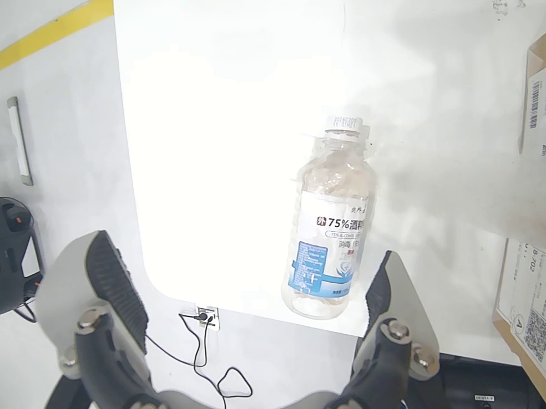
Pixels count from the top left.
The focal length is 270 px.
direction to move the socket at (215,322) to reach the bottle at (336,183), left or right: right
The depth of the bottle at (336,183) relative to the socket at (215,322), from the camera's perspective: closer.
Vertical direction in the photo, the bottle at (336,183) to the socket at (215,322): down.
